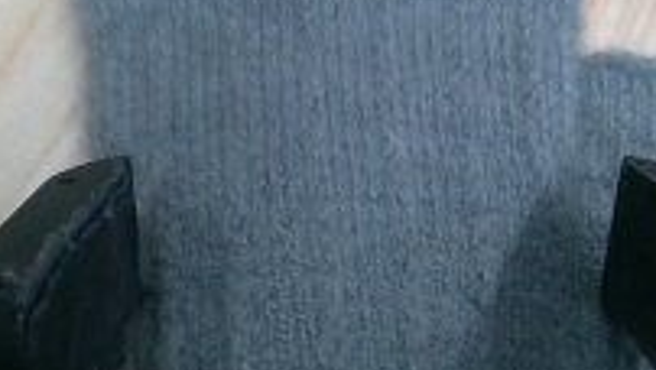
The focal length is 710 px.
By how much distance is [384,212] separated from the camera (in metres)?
0.12

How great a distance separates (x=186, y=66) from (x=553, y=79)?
6.5cm

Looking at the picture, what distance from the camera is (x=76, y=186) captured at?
8.4cm

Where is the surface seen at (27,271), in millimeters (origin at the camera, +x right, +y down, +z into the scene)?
(-28, 8, 65)

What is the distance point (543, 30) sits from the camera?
0.13 m

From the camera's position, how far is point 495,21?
12.8cm

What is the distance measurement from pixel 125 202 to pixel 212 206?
0.095 feet

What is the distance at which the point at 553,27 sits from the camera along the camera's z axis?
0.422ft

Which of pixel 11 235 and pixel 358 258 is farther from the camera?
pixel 358 258

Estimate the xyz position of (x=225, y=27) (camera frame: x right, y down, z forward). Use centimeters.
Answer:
(-1.9, -2.9, 12.8)

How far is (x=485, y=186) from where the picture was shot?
0.389 feet

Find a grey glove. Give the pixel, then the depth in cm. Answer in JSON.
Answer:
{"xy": [388, 196], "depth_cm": 11.8}

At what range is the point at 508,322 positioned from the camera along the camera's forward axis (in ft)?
0.36

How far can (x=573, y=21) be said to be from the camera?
130 mm

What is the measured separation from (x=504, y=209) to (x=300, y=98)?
39mm

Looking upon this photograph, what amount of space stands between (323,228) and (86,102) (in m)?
0.05
